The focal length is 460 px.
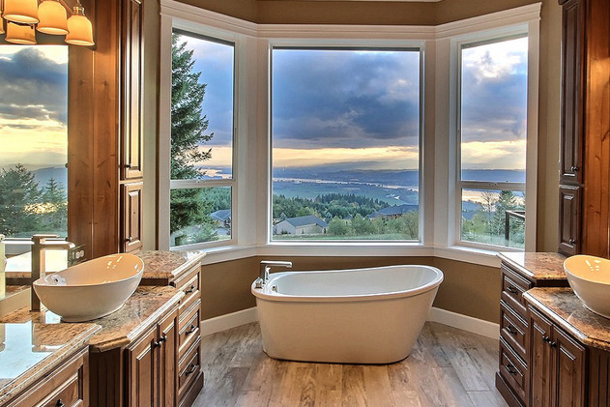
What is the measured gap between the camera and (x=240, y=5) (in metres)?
3.97

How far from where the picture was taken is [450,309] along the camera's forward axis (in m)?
4.10

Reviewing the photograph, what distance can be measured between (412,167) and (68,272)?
9.47 feet

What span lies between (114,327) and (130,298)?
41cm

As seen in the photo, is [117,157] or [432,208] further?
[432,208]

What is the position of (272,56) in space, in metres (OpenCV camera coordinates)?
(-0.29, -1.36, 4.18)

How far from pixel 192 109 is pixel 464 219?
2527 mm

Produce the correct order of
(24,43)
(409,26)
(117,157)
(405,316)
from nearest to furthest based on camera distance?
(24,43), (117,157), (405,316), (409,26)

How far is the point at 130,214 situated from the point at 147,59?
124cm

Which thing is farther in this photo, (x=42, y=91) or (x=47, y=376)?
(x=42, y=91)

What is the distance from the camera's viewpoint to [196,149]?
393 cm

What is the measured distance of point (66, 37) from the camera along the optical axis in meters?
2.24

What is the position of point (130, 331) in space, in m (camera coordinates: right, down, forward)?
(-0.66, 0.48, 1.90)

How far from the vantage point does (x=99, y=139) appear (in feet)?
8.80

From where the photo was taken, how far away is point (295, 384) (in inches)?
124

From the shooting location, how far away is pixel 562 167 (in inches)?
110

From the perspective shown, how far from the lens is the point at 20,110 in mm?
2104

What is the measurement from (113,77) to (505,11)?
289 centimetres

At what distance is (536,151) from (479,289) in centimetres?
125

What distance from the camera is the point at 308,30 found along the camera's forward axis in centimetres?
403

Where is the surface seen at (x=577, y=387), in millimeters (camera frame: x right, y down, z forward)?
(1103, 736, 1848)

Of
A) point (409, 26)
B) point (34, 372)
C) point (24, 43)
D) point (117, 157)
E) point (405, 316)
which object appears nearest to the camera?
point (34, 372)

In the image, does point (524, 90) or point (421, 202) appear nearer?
point (524, 90)
